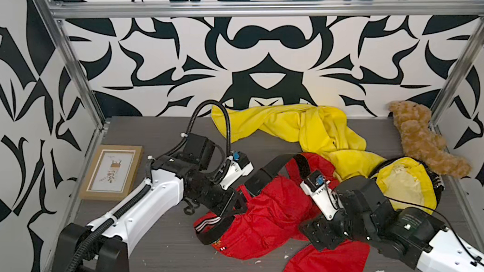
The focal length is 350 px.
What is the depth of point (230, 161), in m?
0.769
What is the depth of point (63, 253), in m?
0.463
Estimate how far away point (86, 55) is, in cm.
104.7
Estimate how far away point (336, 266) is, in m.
0.889
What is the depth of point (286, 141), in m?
1.148
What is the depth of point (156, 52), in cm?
106.5
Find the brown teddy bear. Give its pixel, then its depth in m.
(420, 139), 1.069 m
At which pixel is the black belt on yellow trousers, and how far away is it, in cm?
(439, 189), 102.0 cm
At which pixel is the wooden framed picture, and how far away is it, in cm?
(112, 173), 106.6 cm
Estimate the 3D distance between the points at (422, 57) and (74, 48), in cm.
105.5
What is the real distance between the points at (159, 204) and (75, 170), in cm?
71.2
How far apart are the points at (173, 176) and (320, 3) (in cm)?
65.0
